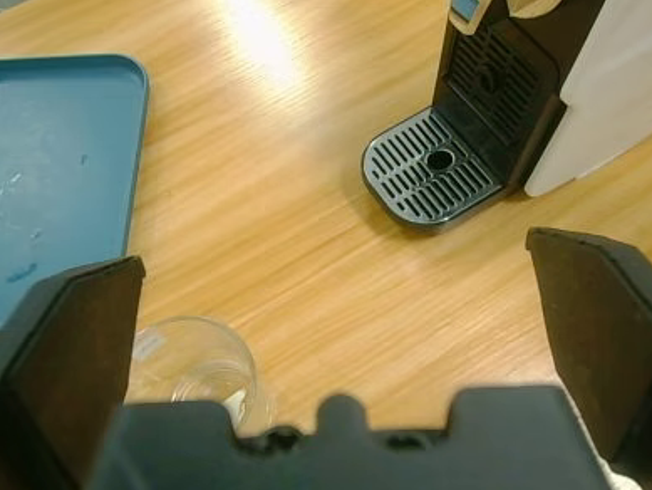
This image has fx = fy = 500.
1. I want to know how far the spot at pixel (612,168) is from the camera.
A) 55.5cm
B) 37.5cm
B
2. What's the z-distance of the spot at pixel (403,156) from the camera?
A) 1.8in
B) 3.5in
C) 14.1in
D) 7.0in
C
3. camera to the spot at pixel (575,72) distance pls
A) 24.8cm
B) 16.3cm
A
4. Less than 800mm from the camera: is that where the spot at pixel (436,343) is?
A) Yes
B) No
A
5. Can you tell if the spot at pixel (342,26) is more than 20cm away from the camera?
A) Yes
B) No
A
